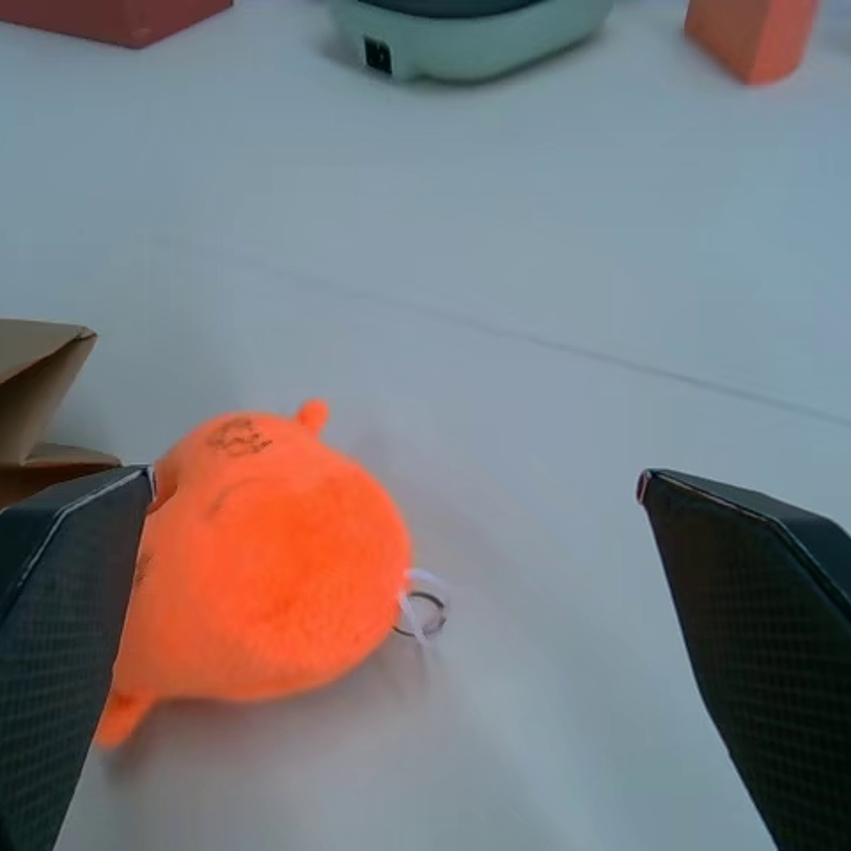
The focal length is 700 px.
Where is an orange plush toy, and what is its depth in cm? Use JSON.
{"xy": [261, 561], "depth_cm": 16.4}
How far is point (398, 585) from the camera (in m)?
0.180
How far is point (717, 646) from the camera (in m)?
0.082
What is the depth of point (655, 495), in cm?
10.0
